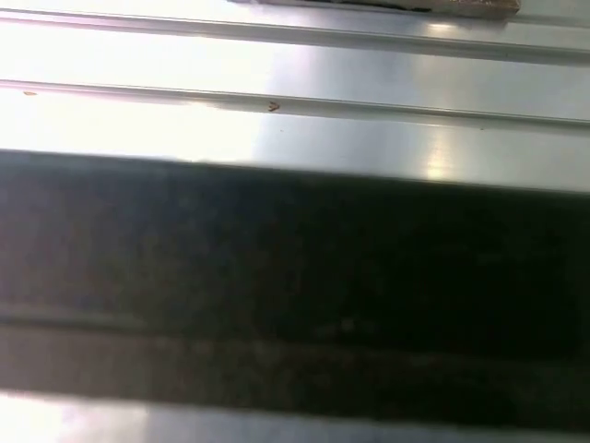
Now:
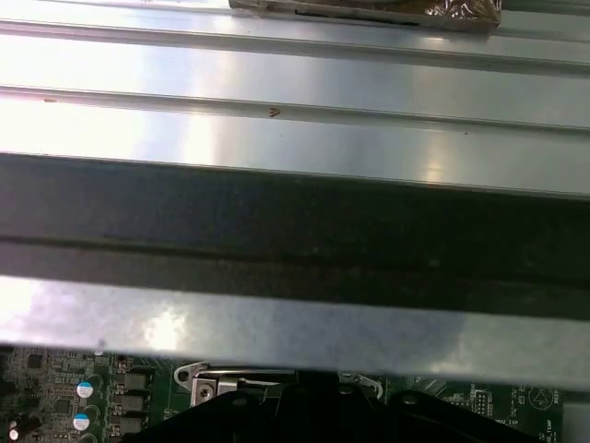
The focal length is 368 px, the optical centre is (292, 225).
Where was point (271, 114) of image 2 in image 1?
[270, 109]
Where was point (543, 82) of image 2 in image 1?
[566, 73]
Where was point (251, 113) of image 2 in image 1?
[248, 107]
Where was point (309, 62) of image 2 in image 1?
[310, 51]
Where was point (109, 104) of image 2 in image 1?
[95, 97]
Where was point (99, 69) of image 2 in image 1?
[84, 59]
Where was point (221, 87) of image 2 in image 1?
[216, 78]
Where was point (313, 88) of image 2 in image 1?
[315, 79]
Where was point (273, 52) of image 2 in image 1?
[272, 40]
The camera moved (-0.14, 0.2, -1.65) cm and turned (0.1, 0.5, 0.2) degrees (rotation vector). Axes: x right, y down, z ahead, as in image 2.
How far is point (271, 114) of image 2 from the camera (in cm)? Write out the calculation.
Match in image 1: (270, 109)
Lens distortion: small
With the camera's turn undone = (270, 109) rotated by (-0.1, -0.5, -0.2) degrees = (266, 110)
Disparity in x = 266 - 271 = -5 px, too small to triangulate
Depth by eye ≈ 21.8 cm
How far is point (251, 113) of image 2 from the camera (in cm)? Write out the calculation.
Match in image 1: (248, 107)
Lens distortion: small
With the camera's turn undone = (248, 107) rotated by (-0.1, -0.5, -0.2) degrees = (244, 108)
Disparity in x = 244 - 251 = -7 px, too small to triangulate
Depth by eye ≈ 21.8 cm
